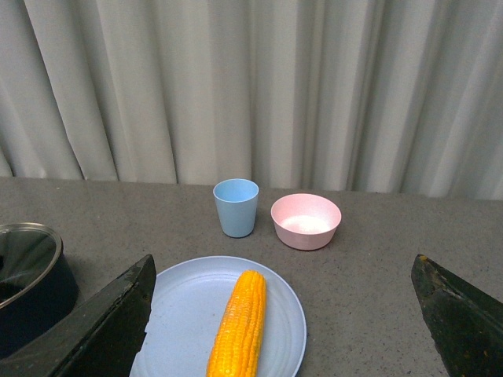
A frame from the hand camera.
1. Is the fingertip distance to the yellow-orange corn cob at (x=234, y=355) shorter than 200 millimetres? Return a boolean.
false
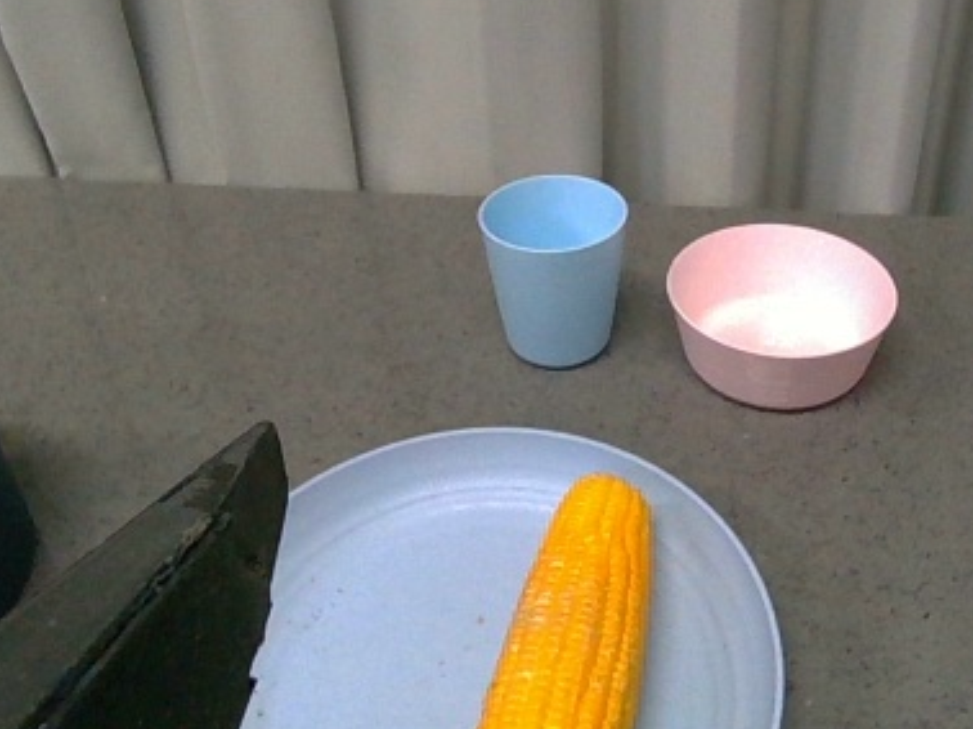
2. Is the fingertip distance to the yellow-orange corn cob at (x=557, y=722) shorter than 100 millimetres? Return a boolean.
false
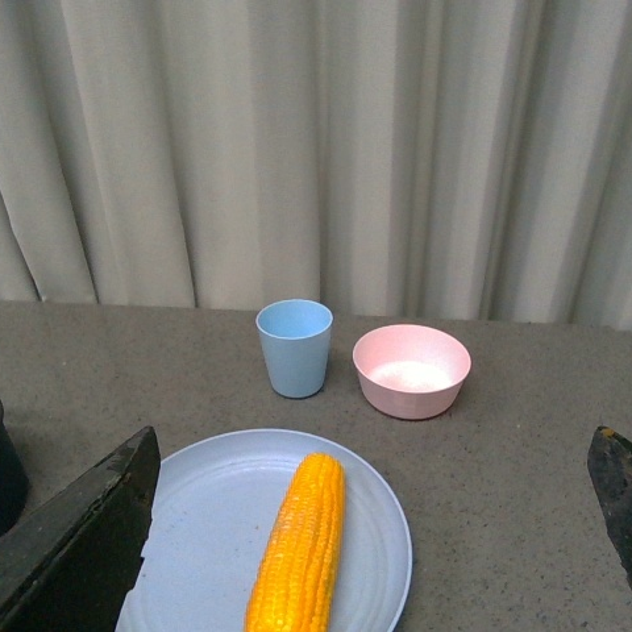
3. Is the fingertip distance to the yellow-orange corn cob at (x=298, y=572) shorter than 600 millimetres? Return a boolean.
true
